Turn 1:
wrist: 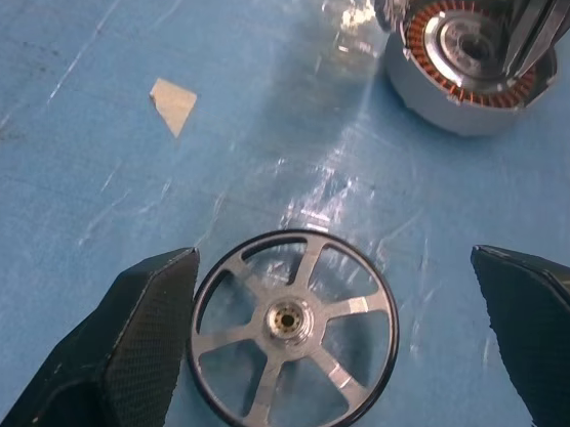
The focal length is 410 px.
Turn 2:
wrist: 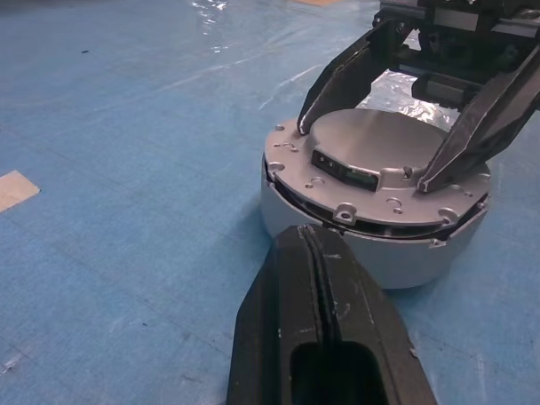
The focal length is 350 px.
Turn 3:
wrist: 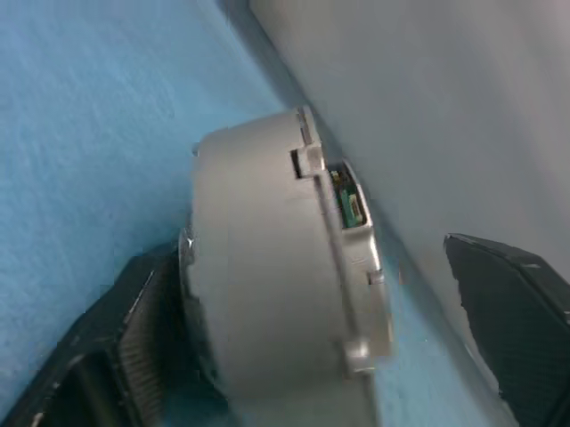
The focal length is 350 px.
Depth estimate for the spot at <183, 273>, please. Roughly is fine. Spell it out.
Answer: seven centimetres
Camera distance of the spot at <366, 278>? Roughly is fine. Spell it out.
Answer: seven centimetres
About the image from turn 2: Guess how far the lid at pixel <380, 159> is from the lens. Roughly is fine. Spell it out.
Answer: thirteen centimetres
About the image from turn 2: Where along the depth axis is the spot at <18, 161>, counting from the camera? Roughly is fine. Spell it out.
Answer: nineteen centimetres
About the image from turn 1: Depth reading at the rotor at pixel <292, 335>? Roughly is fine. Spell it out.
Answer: sixteen centimetres
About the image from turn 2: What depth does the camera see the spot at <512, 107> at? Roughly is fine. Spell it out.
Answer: thirteen centimetres
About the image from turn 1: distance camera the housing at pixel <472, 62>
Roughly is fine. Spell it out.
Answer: twenty-one centimetres
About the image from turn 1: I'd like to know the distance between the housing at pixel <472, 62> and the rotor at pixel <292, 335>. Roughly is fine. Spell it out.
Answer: seventeen centimetres
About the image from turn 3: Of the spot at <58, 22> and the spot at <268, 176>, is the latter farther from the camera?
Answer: no
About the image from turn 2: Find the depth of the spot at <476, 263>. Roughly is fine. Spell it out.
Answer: seventeen centimetres
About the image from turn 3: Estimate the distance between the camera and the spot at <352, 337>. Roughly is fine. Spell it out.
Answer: seven centimetres
